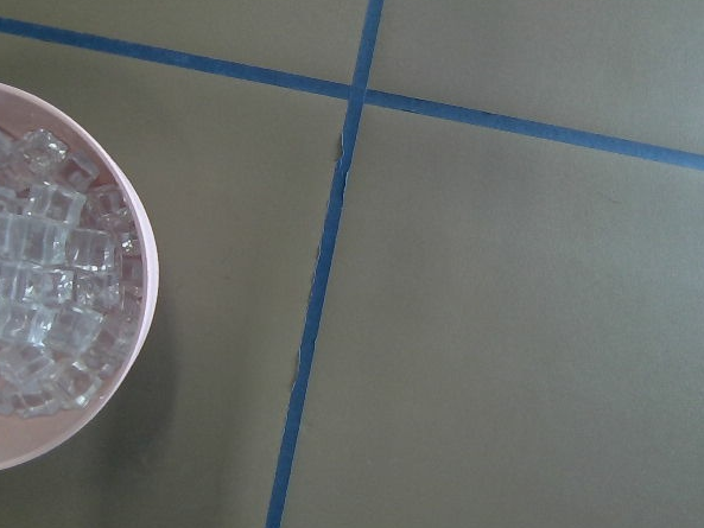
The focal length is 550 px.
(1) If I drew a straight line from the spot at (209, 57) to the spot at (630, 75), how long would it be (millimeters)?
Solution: 287 millimeters
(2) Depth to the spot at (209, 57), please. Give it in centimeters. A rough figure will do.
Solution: 37 centimeters
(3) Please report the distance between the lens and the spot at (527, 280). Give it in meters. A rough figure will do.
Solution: 0.38 meters
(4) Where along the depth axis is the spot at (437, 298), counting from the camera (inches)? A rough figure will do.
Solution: 15 inches
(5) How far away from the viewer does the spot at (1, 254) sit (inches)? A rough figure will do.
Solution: 12 inches
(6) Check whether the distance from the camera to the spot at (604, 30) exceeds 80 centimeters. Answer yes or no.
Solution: No
